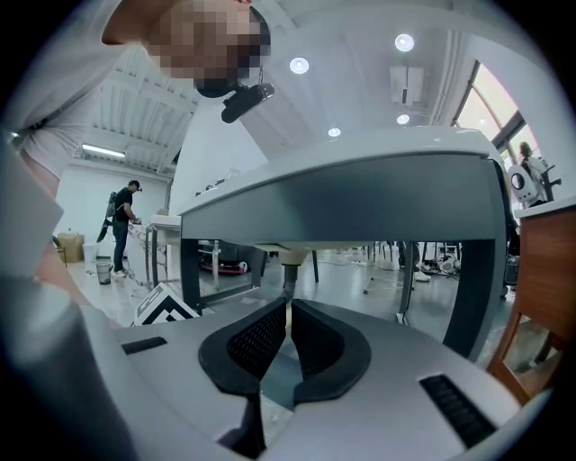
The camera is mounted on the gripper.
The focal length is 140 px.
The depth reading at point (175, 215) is 1.22 m.
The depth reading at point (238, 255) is 1.34 m.
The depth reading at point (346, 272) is 1.48 m.
